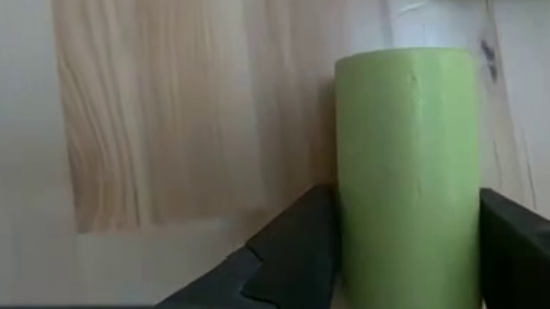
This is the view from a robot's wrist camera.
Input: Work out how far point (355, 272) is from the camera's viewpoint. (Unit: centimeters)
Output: ~9.0 centimeters
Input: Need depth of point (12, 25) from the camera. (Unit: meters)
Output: ~0.101 meters
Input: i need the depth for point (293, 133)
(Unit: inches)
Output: ~3.9 inches
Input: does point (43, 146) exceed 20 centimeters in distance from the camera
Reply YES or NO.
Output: NO
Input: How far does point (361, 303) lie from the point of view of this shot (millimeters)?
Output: ~89 millimeters
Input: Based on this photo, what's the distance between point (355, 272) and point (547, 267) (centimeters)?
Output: ~3.6 centimeters
